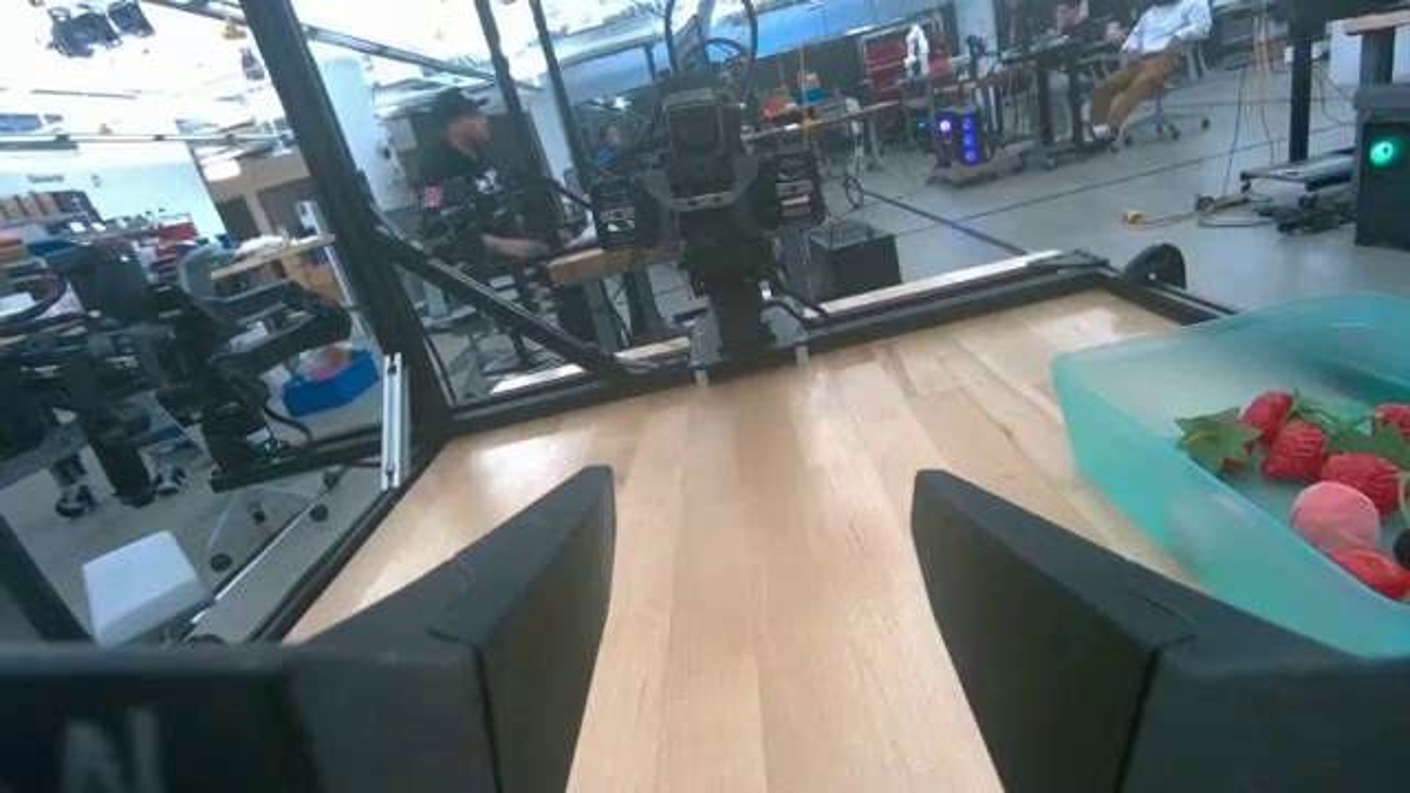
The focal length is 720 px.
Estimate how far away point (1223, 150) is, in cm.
423.9
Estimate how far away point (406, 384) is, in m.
0.76
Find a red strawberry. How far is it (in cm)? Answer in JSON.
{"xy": [1294, 461], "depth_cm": 36.6}
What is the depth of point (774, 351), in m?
0.75
